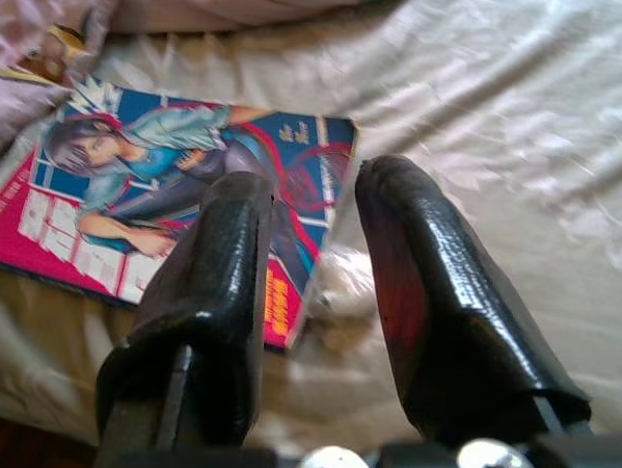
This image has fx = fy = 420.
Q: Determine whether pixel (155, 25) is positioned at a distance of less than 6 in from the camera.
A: no
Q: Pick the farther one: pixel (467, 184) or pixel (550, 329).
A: pixel (467, 184)
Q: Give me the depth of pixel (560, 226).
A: 9.7 in
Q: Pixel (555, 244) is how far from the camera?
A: 9.4 in
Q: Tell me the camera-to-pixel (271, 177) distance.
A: 9.7 in
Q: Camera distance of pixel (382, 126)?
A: 11.4 in
